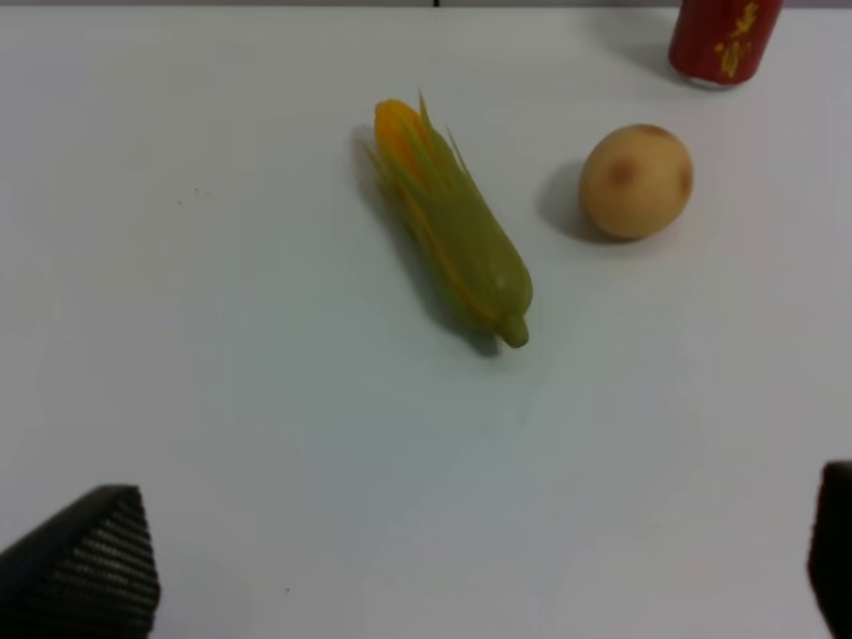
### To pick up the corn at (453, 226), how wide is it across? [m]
0.047 m

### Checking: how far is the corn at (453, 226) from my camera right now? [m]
0.438 m

